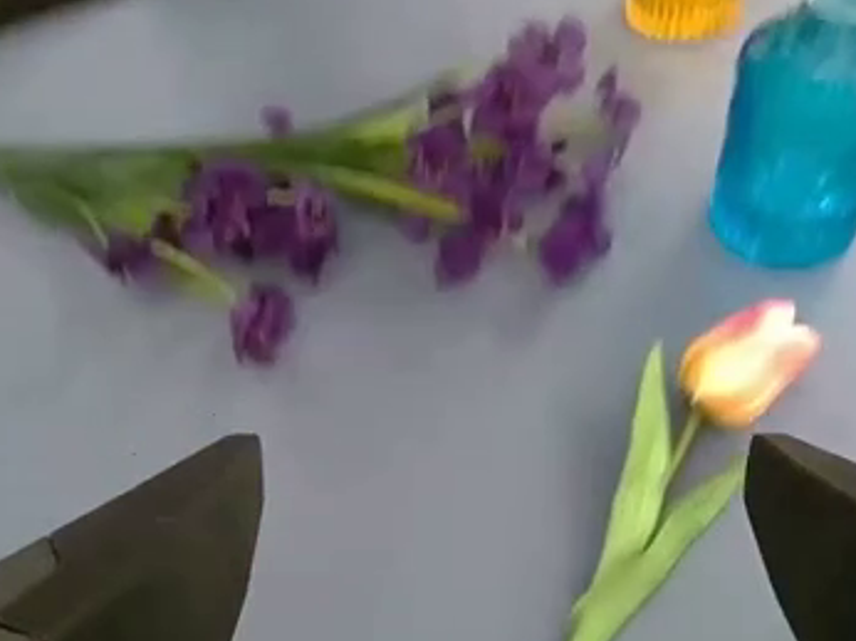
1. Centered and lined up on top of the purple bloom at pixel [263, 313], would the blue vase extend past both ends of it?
yes
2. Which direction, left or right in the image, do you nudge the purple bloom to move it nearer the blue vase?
right
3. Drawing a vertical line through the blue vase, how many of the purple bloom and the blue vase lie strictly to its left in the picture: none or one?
one
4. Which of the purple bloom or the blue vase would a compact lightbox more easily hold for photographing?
the purple bloom
